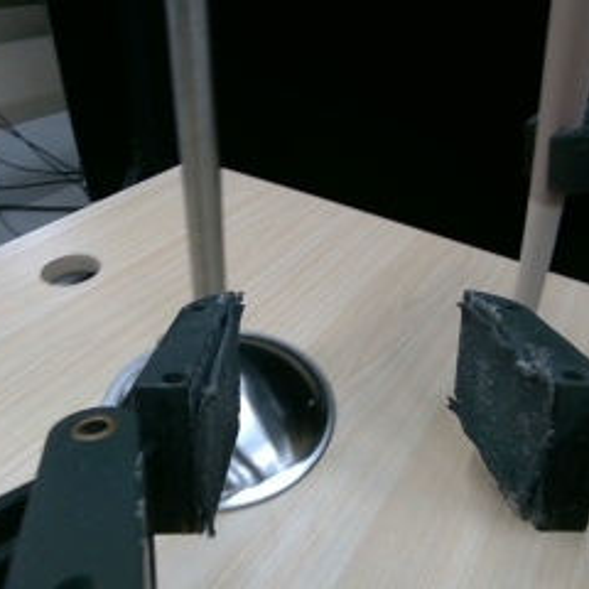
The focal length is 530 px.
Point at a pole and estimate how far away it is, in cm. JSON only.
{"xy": [197, 148], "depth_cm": 23.3}
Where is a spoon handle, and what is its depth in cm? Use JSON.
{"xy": [570, 65], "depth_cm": 19.7}
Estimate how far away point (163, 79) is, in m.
1.393
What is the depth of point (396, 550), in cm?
27.2
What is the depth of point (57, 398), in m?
0.340
